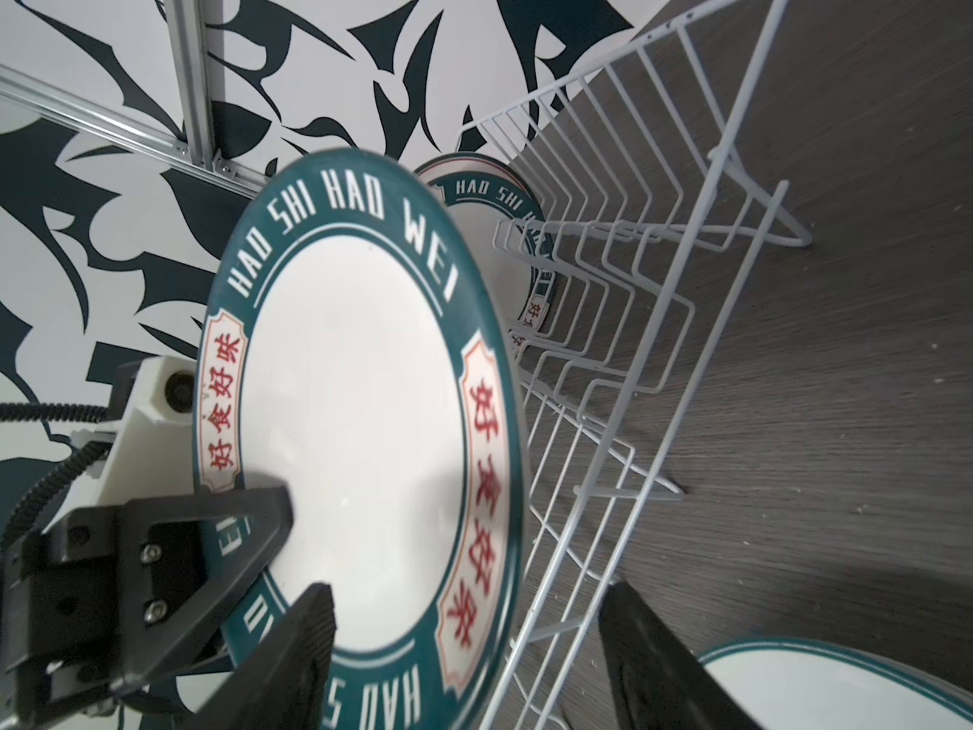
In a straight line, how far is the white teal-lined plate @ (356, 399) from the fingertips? I'd put it at 2.8 in.
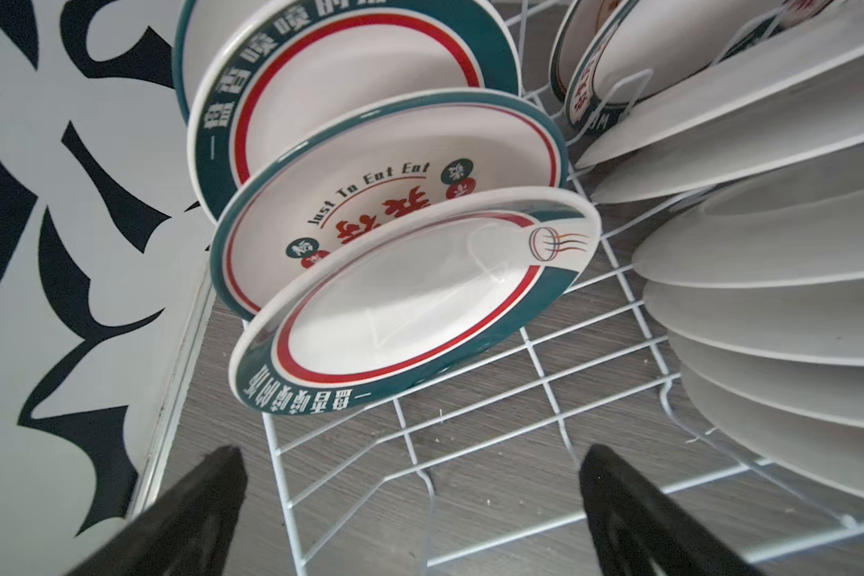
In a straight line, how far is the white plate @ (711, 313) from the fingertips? I'd put it at 6.6 in.
